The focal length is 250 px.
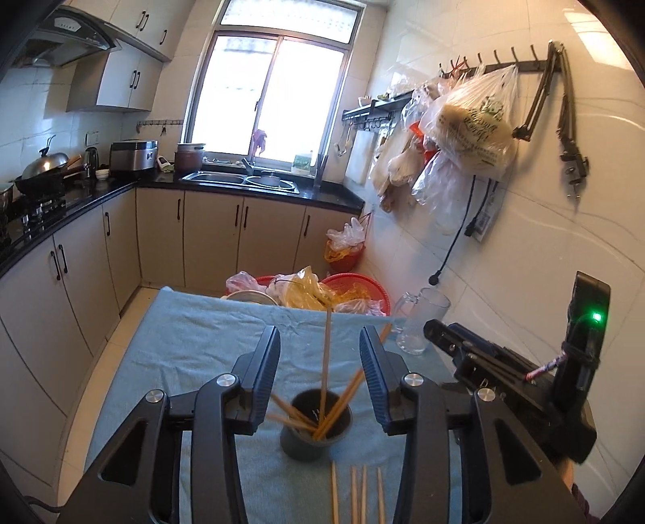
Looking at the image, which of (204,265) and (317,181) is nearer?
(204,265)

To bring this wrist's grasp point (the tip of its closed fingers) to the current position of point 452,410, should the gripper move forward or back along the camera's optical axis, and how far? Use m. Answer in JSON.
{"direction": "back", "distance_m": 0.064}

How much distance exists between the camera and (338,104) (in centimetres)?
161.1

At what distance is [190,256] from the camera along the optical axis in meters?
1.436

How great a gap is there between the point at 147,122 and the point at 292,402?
7.122ft

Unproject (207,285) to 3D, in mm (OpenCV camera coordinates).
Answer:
(-765, 112, 1557)

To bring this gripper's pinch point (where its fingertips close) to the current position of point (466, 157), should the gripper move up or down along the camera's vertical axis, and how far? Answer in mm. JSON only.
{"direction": "up", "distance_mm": 313}

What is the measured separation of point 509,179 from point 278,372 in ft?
2.382

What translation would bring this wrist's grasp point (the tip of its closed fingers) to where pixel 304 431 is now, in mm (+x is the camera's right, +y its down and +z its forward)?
(-20, 160, 119)

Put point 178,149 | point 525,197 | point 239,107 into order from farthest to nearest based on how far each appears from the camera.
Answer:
point 239,107 > point 178,149 > point 525,197

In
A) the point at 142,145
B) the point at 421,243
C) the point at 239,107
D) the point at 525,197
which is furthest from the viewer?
the point at 239,107

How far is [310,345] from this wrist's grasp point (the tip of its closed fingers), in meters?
0.402

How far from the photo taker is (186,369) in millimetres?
365

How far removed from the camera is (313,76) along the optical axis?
1536 mm

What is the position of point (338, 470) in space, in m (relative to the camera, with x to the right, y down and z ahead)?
(0.027, 0.298, 0.276)

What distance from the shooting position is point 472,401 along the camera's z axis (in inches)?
2.64

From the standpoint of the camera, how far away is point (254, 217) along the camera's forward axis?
1.392m

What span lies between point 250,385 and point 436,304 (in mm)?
512

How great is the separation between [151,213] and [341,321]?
134.5 centimetres

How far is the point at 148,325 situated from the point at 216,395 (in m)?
0.475

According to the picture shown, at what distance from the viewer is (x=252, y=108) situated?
1603mm

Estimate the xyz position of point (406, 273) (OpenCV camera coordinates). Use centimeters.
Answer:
(34.5, 2.1, 95.3)

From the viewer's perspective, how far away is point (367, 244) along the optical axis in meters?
1.361

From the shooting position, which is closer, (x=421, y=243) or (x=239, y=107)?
(x=421, y=243)

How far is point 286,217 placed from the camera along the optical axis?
1.426 m

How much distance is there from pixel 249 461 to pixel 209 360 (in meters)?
0.203

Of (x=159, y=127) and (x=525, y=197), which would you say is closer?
(x=525, y=197)
